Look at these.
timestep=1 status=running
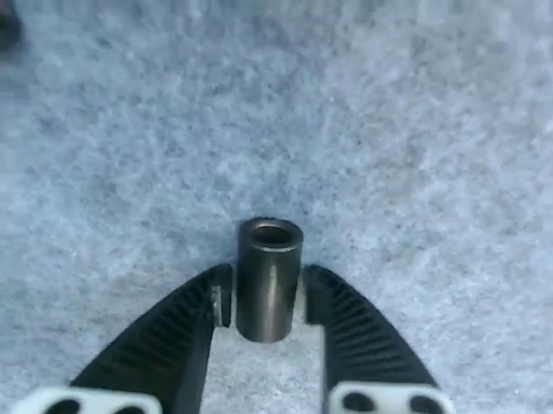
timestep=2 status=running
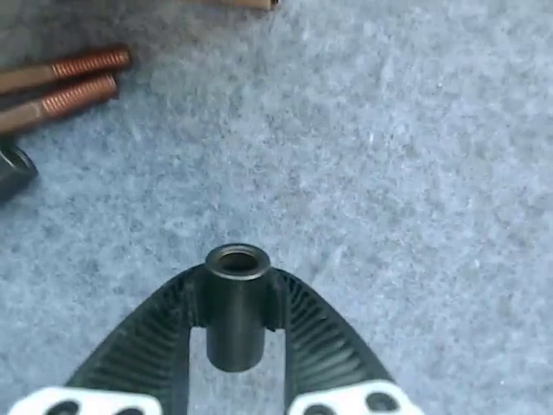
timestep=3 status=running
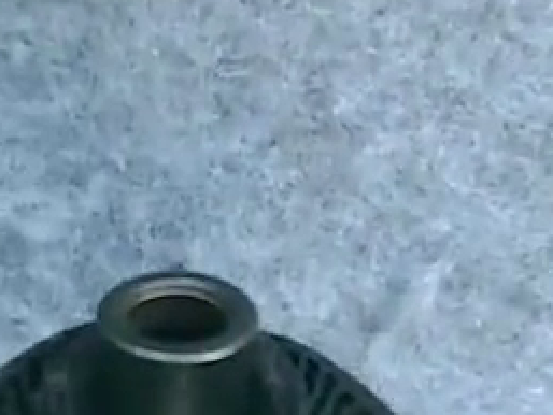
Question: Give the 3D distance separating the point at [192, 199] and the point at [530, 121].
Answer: Approx. 0.054 metres.

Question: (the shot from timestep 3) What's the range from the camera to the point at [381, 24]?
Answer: Approx. 0.150 metres.

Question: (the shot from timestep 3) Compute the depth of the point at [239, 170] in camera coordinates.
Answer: Approx. 0.151 metres.

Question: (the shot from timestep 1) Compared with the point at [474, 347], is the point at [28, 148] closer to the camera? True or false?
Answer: True.

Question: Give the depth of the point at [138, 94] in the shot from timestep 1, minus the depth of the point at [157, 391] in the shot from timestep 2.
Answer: 0.023 metres.

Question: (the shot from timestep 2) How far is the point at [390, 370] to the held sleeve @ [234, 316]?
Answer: Approx. 0.073 metres.

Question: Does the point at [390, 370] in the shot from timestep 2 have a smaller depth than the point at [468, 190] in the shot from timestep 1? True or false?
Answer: False.

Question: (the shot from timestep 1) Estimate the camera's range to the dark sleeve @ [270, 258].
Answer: Approx. 0.105 metres.

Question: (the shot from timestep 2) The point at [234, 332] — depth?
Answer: Approx. 0.114 metres.

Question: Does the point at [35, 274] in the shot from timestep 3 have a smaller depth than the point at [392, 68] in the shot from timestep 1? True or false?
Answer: False.

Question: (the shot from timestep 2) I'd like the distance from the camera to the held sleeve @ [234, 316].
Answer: Approx. 0.112 metres.

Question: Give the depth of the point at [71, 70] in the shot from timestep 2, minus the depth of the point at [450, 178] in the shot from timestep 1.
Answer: 0.038 metres.

